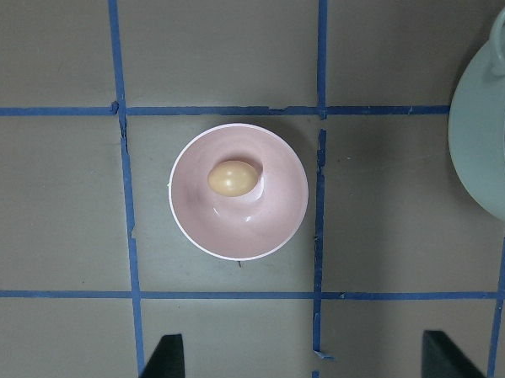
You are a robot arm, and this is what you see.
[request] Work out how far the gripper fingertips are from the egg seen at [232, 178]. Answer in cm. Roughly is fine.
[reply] 30 cm
